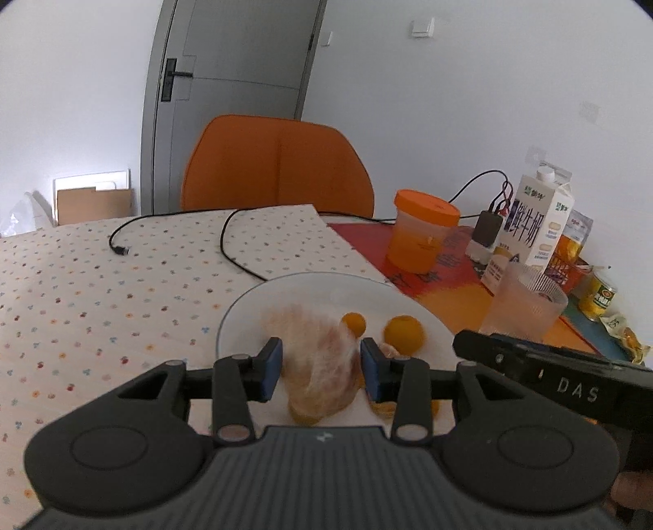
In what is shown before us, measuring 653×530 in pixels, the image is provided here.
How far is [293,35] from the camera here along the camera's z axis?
128.3 cm

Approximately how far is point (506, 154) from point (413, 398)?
0.839m

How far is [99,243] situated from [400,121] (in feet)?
3.339

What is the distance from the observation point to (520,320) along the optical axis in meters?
0.264

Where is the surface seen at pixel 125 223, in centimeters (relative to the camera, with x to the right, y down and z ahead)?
(-29.1, -7.2, 37.3)

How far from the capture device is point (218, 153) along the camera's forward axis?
589 millimetres

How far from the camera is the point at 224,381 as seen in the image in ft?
0.270

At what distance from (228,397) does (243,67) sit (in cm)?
168.2

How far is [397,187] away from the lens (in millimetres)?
1059

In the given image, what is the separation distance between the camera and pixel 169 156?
134.9 centimetres

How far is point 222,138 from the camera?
596mm

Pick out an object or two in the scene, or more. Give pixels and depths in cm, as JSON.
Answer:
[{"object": "tangerine", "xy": [403, 334], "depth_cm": 25.5}, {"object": "orange chair", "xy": [278, 167], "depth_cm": 70.6}, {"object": "plate", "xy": [253, 310], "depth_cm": 24.9}]

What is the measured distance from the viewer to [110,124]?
1097mm

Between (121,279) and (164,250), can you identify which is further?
(164,250)

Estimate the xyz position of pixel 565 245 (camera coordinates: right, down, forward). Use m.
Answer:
(0.539, -0.061, 0.522)

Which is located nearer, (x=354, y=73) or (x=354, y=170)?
(x=354, y=170)

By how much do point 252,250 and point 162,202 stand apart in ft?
4.500

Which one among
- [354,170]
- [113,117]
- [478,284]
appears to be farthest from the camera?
[113,117]
